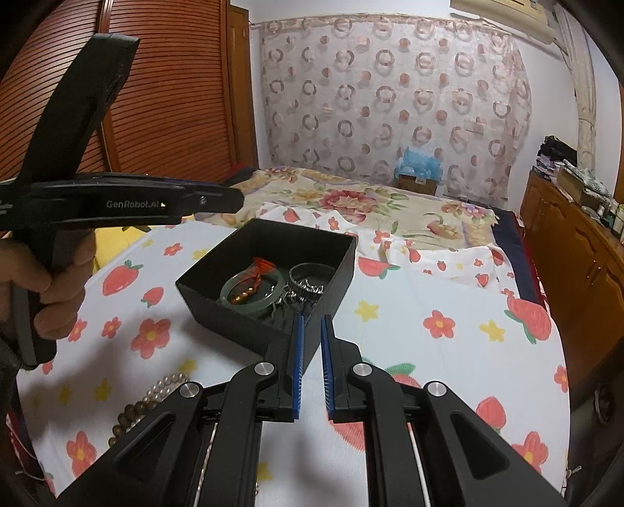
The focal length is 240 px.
<question>Let me check the distance from the surface at <152, 327> to the surface at <146, 348>.</question>
<answer>approx 28mm</answer>
<question>How far is the surface at <498, 266> located from the surface at <258, 134>?</question>
<answer>The distance is about 2225mm.</answer>
<question>Please estimate how far the surface at <123, 186> lies from the surface at <245, 173>.</question>
<answer>Estimated: 1328mm.</answer>
<question>Of the surface at <498, 266> and the surface at <123, 186>, which lies nearer to the camera?</question>
<answer>The nearer one is the surface at <123, 186>.</answer>
<question>Say the depth of the surface at <146, 348>.</question>
<answer>199mm from the camera.</answer>
<question>Checking: how far is the surface at <245, 173> from my camera right now?</question>
<answer>Its depth is about 1274mm.</answer>
<question>the camera and the surface at <258, 134> more than 5000mm apart?</question>
<answer>No</answer>
<question>what depth is the surface at <152, 327> at</question>
<answer>That's 221mm.</answer>
